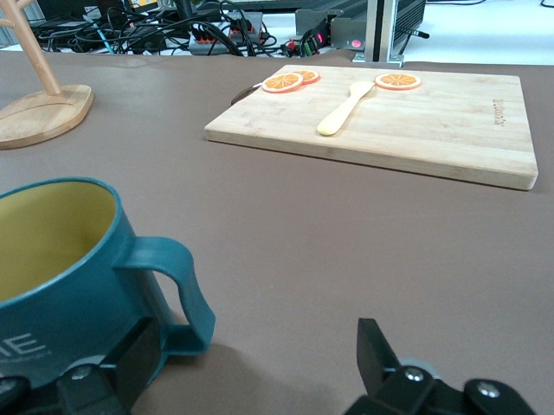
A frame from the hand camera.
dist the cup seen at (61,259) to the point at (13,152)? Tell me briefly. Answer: About 13.0 inches.
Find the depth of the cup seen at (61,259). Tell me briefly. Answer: 7.6 inches, roughly.
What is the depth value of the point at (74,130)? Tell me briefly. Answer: About 18.2 inches.
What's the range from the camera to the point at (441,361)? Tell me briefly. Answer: Approximately 7.0 inches.
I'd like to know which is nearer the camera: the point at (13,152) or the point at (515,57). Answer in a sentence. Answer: That would be the point at (13,152).
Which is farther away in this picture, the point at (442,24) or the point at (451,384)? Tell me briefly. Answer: the point at (442,24)
